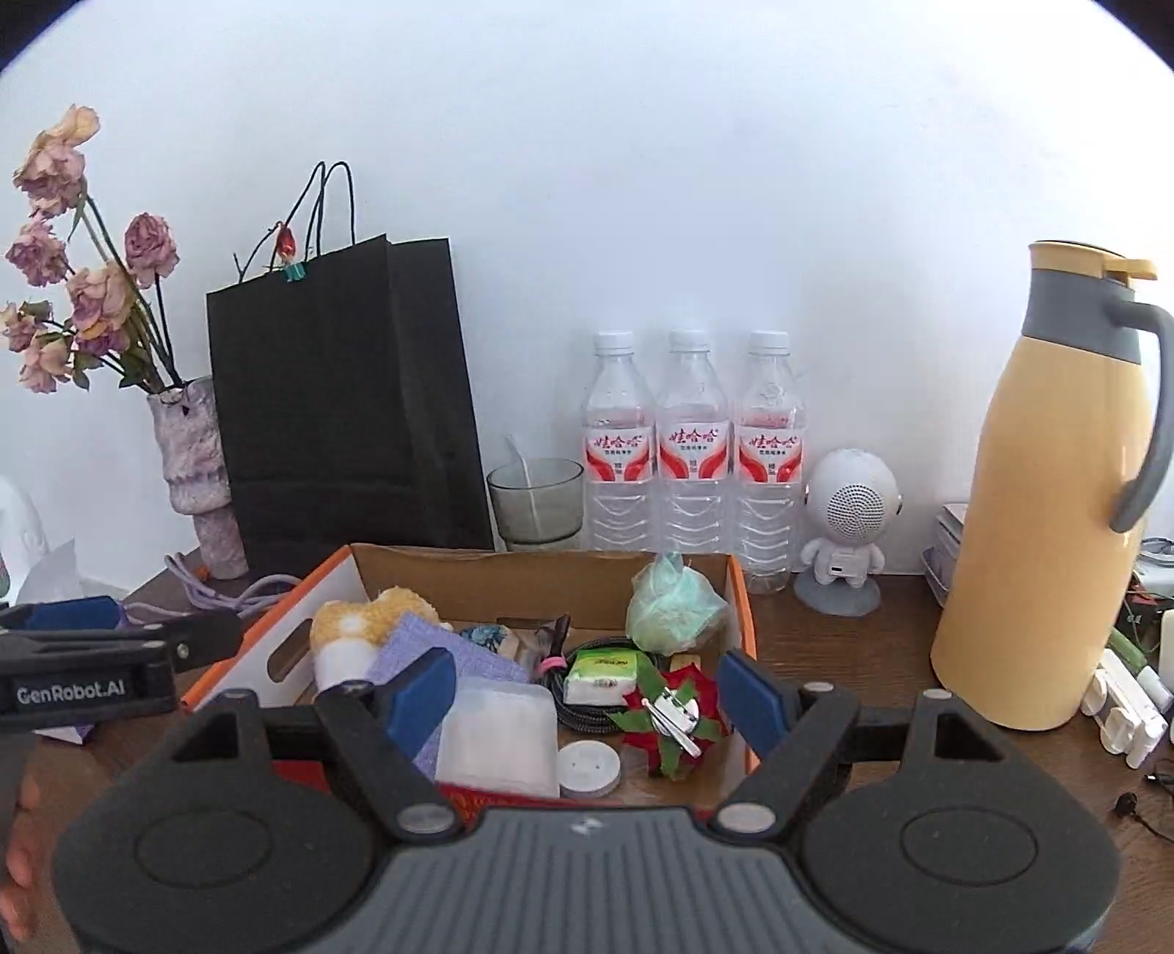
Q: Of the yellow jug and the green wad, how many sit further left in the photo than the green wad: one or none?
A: none
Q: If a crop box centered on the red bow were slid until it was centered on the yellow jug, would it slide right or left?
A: right
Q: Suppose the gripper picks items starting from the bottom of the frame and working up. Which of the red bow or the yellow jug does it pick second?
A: the yellow jug
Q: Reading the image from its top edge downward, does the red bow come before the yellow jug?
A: no
